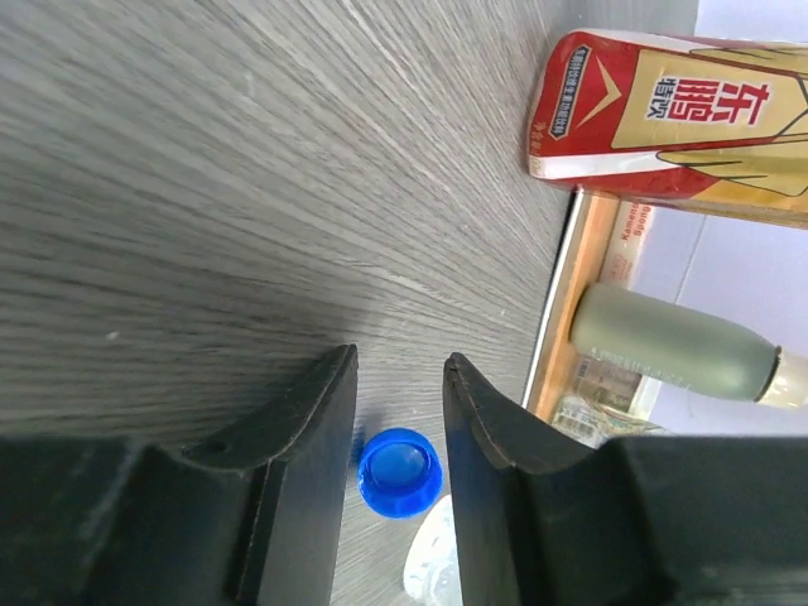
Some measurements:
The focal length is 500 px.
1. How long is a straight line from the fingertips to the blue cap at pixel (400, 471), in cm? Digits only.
5.3
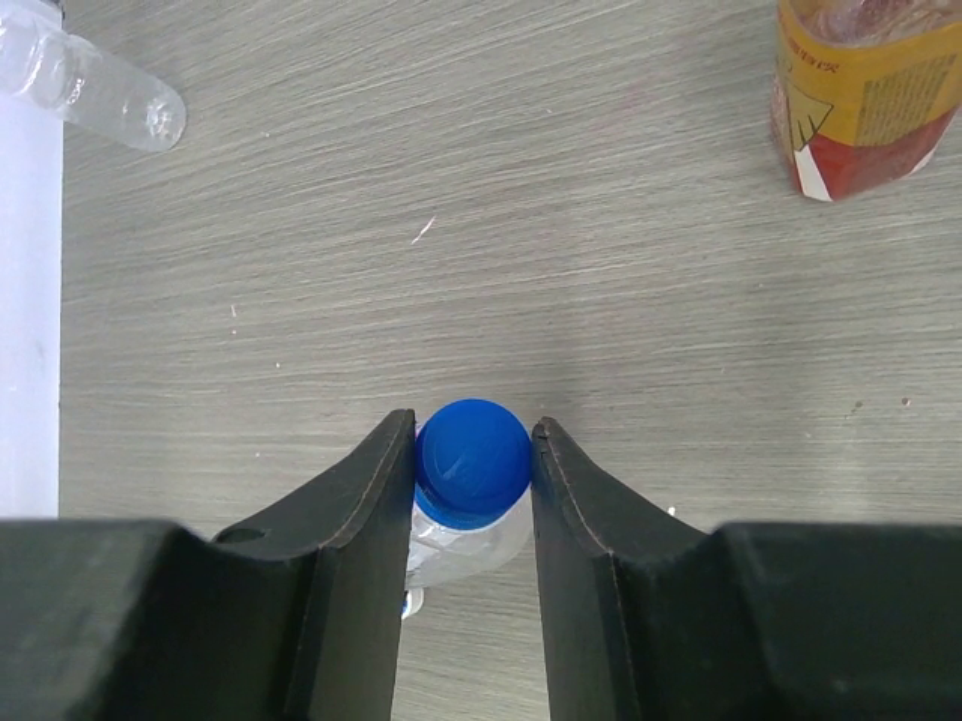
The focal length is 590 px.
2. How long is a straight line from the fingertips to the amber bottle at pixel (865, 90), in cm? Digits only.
17.8
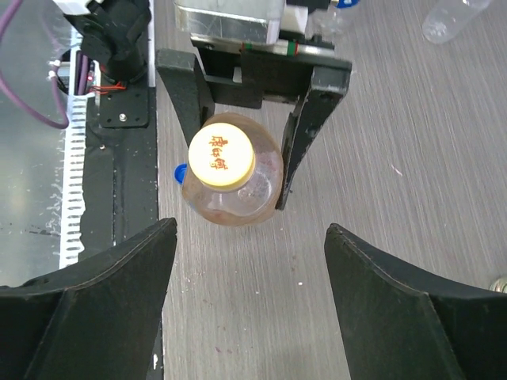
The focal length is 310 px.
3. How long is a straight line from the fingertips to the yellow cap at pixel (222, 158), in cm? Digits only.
3.5
